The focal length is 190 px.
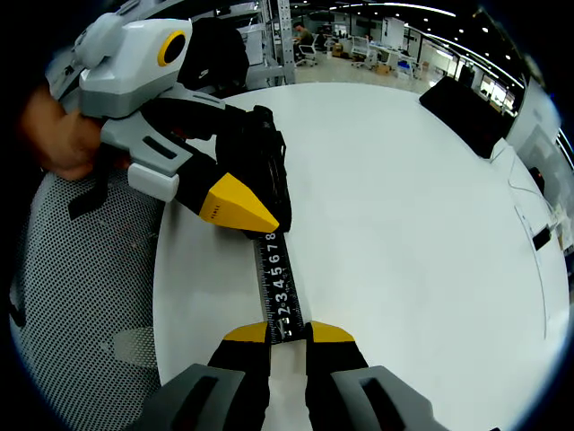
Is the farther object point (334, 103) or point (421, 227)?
point (334, 103)

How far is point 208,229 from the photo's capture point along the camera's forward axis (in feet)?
0.57

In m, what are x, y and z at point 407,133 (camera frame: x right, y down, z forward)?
(0.196, -0.156, 0.241)

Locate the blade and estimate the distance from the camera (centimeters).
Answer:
(275, 284), 11.8 centimeters

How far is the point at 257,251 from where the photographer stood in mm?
145

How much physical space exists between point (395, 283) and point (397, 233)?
4.9 cm

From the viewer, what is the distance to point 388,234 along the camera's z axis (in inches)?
6.17

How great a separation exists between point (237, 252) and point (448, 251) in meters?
0.21

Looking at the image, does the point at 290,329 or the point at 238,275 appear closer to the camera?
the point at 290,329

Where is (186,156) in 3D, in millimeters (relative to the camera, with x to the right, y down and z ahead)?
(-65, -45, 101)

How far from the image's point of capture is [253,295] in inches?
5.50

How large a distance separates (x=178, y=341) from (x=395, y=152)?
32.6 cm

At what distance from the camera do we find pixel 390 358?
0.343 feet

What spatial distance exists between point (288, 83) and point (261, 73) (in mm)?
163

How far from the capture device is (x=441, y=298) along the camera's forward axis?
0.397ft

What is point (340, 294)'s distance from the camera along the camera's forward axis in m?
0.14

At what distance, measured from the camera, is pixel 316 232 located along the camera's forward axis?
163mm

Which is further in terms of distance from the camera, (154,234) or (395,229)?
(154,234)
